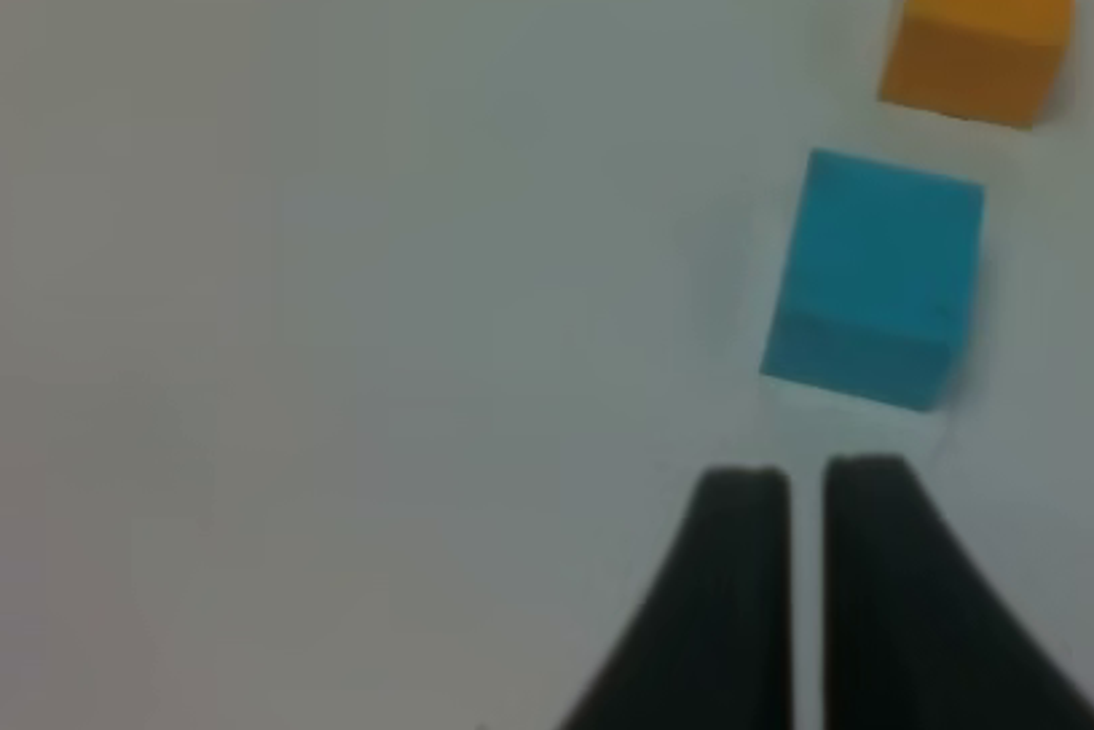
### What's the blue cube at (872, 272)'s width?
a: 6.1 centimetres b: 9.1 centimetres c: 2.7 centimetres d: 4.0 centimetres
d

### how far between the blue cube at (872, 272) and the orange cube at (980, 6)
a: 4.0 centimetres b: 7.6 centimetres
b

### depth of the blue cube at (872, 272)
a: 34.7 centimetres b: 61.3 centimetres
a

